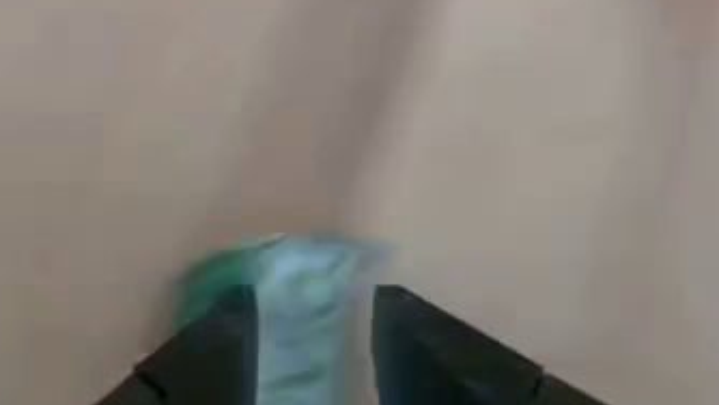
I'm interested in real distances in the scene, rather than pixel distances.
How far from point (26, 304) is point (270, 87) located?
2.34 inches

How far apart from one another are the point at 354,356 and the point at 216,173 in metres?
0.041

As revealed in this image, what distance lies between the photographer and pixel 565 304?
0.133 meters

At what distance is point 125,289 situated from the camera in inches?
4.71

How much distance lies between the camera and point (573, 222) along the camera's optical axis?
0.446 ft

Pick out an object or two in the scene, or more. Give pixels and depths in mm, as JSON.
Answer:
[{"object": "Stevia packet", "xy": [293, 367], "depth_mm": 118}]

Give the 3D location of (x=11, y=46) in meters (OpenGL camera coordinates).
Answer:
(-0.065, 0.030, -0.122)

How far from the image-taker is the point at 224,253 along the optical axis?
123mm

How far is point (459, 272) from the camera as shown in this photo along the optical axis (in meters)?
0.131

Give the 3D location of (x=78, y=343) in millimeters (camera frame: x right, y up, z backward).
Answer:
(-50, -25, -117)

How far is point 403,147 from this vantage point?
132mm

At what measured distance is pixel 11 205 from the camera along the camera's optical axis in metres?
0.118

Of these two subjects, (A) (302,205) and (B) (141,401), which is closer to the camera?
(B) (141,401)

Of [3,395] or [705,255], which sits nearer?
[3,395]

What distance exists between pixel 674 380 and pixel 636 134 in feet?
0.148

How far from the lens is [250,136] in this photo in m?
0.127

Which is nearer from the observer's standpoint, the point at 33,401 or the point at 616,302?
the point at 33,401

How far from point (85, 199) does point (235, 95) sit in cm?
3.4
